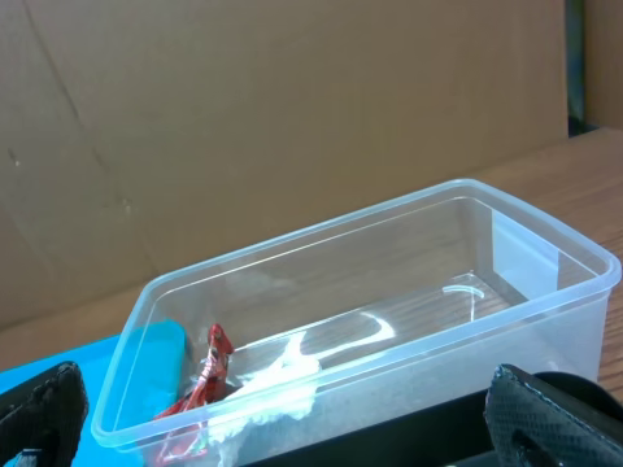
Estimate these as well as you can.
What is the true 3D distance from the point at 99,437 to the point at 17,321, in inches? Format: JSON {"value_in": 20.0}
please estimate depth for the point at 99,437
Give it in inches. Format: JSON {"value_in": 9.0}
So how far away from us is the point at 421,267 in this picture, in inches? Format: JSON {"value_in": 16.8}
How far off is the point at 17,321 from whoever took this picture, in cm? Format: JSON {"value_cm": 61.1}
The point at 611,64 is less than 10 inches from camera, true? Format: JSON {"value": false}
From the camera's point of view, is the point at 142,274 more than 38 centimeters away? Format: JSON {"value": true}
